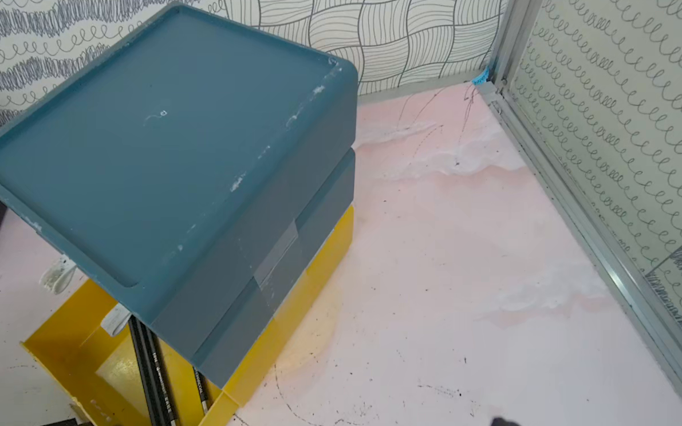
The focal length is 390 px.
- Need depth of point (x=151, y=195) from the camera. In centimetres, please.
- 21.1 cm.
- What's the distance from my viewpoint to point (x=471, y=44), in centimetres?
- Estimated at 61.7 cm.
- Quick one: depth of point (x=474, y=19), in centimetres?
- Roughly 58.6 cm from the viewpoint.
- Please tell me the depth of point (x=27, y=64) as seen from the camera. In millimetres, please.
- Roughly 446 mm.
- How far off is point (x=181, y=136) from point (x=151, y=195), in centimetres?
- Estimated: 4.5 cm.
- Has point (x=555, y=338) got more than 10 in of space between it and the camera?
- Yes.
